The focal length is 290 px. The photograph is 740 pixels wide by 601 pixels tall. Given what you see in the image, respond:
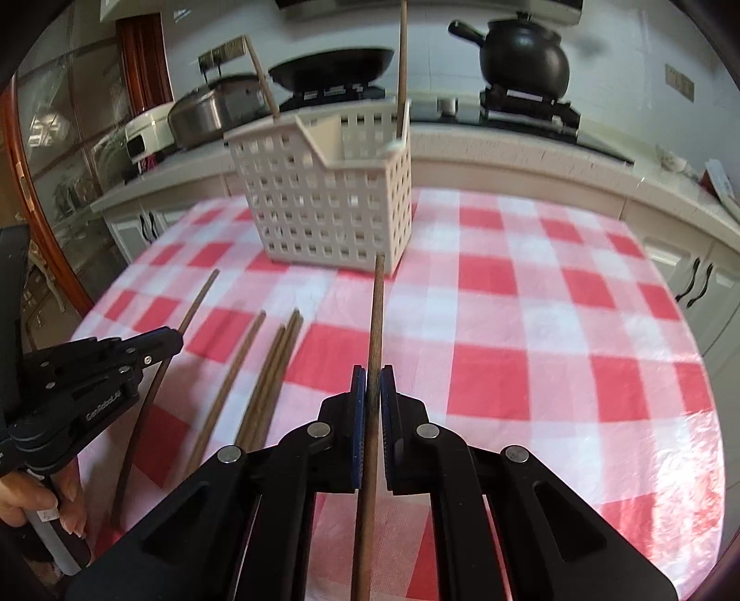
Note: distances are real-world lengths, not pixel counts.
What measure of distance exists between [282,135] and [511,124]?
43.0 cm

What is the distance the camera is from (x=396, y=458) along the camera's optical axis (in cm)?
6.9

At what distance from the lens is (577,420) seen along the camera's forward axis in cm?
14.1

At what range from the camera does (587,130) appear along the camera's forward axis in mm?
590

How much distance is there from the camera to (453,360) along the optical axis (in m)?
0.19

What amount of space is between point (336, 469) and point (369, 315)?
0.17m

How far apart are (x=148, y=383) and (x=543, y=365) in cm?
31.9

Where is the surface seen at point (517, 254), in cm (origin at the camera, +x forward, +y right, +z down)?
(26.9, 15.3, -5.4)

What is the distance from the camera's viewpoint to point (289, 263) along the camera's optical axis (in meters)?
0.29

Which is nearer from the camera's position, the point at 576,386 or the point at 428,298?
the point at 576,386

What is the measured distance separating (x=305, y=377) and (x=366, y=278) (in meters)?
0.11

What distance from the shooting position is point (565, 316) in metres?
0.20

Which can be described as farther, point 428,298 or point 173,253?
point 173,253

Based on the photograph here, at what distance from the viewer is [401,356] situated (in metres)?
0.20

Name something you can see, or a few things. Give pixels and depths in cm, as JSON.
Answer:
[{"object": "basket", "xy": [332, 203], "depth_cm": 22.0}]

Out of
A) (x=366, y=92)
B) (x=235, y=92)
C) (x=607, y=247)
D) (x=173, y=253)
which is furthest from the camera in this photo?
(x=235, y=92)

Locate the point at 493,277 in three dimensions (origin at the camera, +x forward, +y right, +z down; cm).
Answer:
(24.6, 11.2, -2.6)

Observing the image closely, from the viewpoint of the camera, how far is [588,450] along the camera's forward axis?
12.4cm
